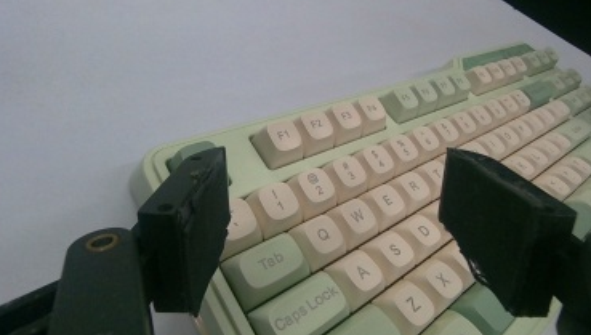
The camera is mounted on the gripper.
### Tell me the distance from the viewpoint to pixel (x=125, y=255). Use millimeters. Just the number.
63

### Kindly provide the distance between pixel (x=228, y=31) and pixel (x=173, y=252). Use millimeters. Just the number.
233

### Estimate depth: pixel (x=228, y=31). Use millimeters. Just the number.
265

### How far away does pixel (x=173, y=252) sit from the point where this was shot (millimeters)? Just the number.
67

